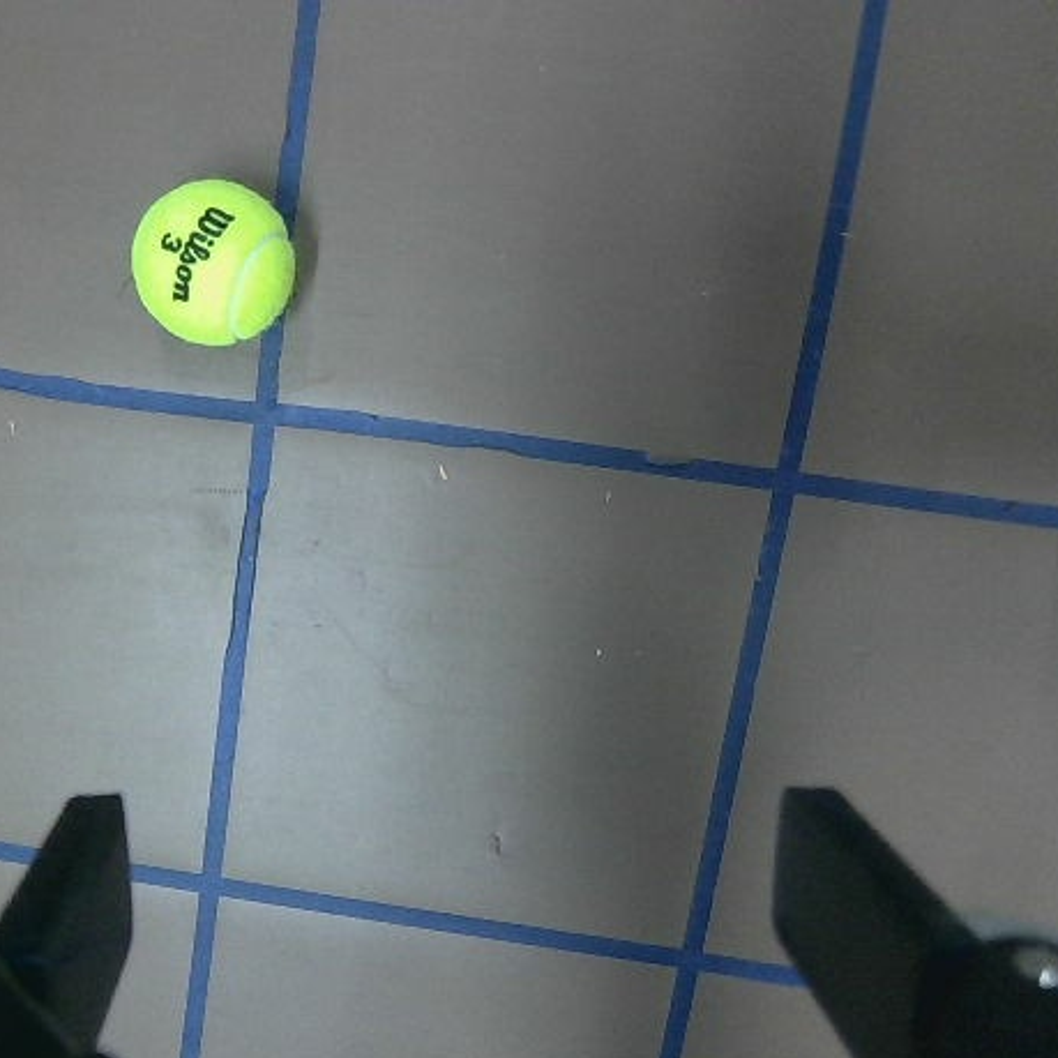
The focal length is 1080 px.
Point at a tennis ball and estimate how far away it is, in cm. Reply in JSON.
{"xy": [208, 254], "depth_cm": 42.2}
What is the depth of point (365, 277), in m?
0.48
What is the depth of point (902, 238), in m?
0.46
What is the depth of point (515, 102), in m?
0.47
